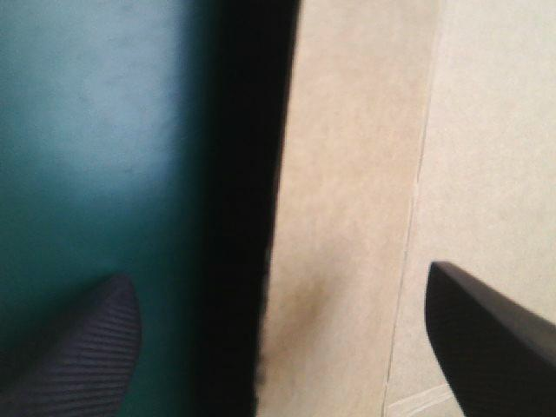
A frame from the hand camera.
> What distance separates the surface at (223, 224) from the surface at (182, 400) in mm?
59
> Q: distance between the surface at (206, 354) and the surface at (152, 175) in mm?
62
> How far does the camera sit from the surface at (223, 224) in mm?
137
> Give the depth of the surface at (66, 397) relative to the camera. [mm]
83
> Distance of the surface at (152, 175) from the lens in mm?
123
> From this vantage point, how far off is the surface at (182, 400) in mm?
140
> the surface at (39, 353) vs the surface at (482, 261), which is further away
surface at (482, 261)
